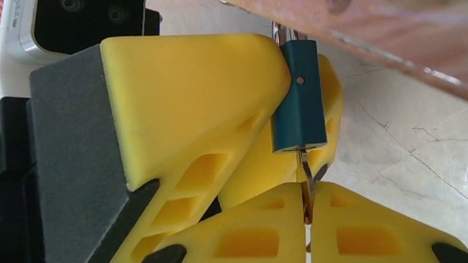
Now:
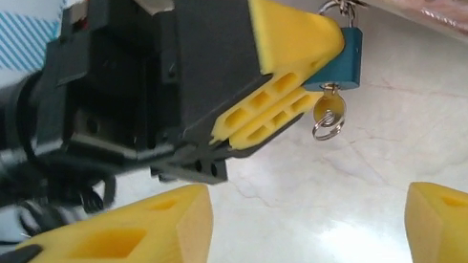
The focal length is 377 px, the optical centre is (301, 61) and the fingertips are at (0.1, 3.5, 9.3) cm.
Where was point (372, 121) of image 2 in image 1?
[431, 117]
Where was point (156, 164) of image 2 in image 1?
out of view
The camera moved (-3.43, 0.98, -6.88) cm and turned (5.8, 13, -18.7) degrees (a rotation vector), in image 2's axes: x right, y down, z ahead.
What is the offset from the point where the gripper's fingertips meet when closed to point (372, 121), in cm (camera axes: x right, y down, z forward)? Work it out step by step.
In image 1: (431, 117)
Lens distortion: small
Corrected for the turn = (431, 117) rotated by (-5.8, -13, 18.7) degrees = (314, 178)
Disparity in x = 314 - 372 = -58 px
Pixels from centre = 314 - 301 = 13 px
Depth = (focal length * move right - pixels from centre * move ahead) / disparity = (377 * (-3.43) - 13 * (-6.88)) / (-58) = (-1293.11 - (-89.44)) / (-58) = -1203.67 / (-58) = 20.8 cm
Right of the camera = (x - centre x) * depth / focal length = (372 - 301) * 20.8 / 377 = 3.9 cm
Down from the camera = (y - centre y) * depth / focal length = (121 - 61) * 20.8 / 377 = 3.3 cm
Offset = (right, down, depth) - fingertips = (3.9, 3.3, 20.8) - (0.1, 3.5, 9.3) = (3.8, -0.2, 11.5) cm
Would closing now pinch that exact spot? no
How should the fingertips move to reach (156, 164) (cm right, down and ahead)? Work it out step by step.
In image 1: out of view, so can't triangulate
Depth by eye ≈ 14.0 cm
Right of the camera = (x - centre x) * depth / focal length = (156 - 301) * 14.0 / 377 = -5.4 cm
Down from the camera = (y - centre y) * depth / focal length = (164 - 61) * 14.0 / 377 = 3.8 cm
Offset = (right, down, depth) - fingertips = (-5.4, 3.8, 14.0) - (0.1, 3.5, 9.3) = (-5.5, 0.3, 4.7) cm
Would closing now pinch that exact spot? no
